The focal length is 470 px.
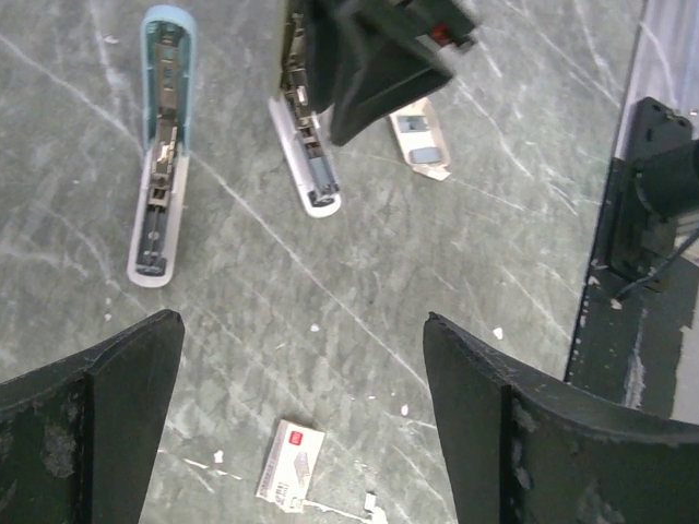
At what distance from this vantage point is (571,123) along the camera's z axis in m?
0.478

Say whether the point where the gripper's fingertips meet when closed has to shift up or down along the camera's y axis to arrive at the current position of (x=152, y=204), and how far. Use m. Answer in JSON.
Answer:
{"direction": "up", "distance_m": 0.057}

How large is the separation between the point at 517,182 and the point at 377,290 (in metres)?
0.175

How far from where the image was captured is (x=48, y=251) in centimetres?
30.4

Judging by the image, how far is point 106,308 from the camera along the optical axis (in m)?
0.310

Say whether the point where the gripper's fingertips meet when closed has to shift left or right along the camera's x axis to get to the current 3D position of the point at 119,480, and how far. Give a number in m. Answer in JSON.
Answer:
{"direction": "left", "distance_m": 0.036}

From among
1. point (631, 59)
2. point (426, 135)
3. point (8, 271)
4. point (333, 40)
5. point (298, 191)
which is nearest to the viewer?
point (333, 40)

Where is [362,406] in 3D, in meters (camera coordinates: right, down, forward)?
(0.009, 0.109, 0.356)

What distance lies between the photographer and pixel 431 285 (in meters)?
0.394

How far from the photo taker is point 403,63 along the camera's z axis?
0.801 feet

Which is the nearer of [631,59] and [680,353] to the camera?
[680,353]

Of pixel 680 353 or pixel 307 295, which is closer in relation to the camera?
pixel 307 295

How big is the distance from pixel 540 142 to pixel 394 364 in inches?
10.19

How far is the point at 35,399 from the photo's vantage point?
7.6 centimetres

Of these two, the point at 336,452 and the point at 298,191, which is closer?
the point at 336,452

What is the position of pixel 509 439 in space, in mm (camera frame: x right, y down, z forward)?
(28, 31, 85)

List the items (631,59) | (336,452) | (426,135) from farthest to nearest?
(631,59)
(426,135)
(336,452)

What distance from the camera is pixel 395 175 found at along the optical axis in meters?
0.402

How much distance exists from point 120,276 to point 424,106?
0.948 ft

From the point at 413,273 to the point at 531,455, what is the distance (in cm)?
31.6

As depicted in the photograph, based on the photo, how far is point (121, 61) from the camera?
13.52 inches

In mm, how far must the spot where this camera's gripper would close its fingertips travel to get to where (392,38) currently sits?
147

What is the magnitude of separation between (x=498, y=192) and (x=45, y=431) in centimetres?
41.4

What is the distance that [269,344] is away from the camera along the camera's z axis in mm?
342

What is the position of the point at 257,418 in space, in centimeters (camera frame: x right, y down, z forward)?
(-6.6, 11.1, 32.9)

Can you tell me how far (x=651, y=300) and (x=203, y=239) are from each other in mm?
416

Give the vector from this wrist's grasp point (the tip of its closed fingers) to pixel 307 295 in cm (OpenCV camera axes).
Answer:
(-1.7, 0.7, 20.9)
